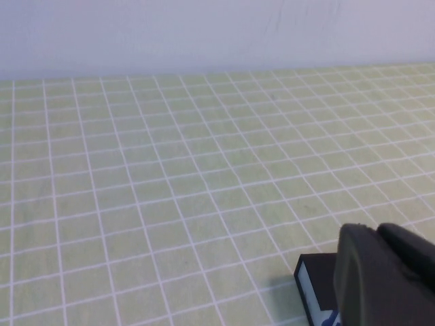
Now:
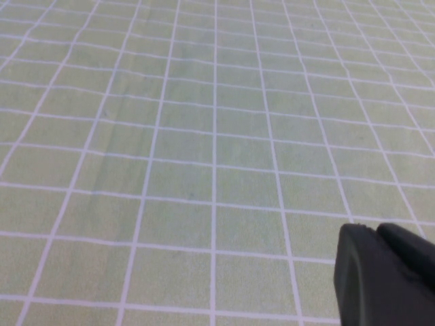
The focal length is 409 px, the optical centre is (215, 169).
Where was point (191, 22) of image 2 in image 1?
[27, 173]
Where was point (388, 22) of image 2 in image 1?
[203, 117]
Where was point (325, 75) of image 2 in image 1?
[154, 199]
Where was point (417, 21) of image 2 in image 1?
[227, 107]
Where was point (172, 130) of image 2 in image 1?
[25, 314]
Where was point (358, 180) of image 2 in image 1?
[186, 310]
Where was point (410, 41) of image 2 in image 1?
[222, 134]
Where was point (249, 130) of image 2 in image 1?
[93, 288]
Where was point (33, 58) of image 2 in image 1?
out of view
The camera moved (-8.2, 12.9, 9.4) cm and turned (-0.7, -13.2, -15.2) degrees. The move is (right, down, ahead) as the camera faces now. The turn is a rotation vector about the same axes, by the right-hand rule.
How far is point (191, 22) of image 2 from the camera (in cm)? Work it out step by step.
Same point in image 1: (27, 173)
Lens distortion: small
Corrected for the turn = (27, 173) rotated by (0.7, 13.2, 15.2) degrees = (136, 134)
Parallax in y = 134 - 22 = 112 px
Pixels from centre = 134 - 169 = -35 px
Depth = (focal length × move down - pixels from centre × move ahead) / parallax = (409 × 12.9 - (-35) × 9.4) / 112 = (5276.1 - (-329)) / 112 = 5605.1 / 112 = 50.0 cm
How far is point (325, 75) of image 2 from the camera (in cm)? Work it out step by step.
Same point in image 1: (154, 199)
Lens distortion: small
Corrected for the turn = (154, 199) rotated by (0.7, 13.2, 15.2) degrees = (243, 189)
Parallax in y = 189 - 75 = 114 px
Pixels from centre = 189 - 169 = 20 px
Depth = (focal length × move down - pixels from centre × move ahead) / parallax = (409 × 12.9 - 20 × 9.4) / 114 = (5276.1 - 188) / 114 = 5088.1 / 114 = 44.6 cm
